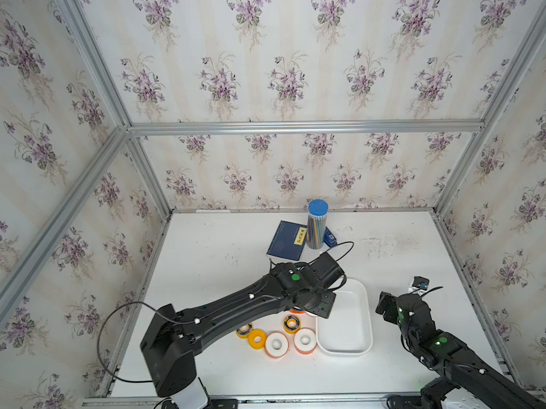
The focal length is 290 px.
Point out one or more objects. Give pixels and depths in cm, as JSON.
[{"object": "plain yellow tape roll", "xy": [257, 338], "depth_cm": 87.8}, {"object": "yellow black tape roll", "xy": [291, 324], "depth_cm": 90.4}, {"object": "orange tape roll", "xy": [276, 344], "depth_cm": 86.4}, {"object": "orange tape roll", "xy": [304, 338], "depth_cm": 87.5}]
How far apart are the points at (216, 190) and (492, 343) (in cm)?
112.4
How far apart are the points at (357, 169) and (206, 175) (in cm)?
60.3
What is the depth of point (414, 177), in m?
1.17
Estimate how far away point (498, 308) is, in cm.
95.6
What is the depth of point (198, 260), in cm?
107.4
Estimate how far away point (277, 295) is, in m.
0.51
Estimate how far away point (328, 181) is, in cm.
117.3
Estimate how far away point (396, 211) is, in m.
1.24
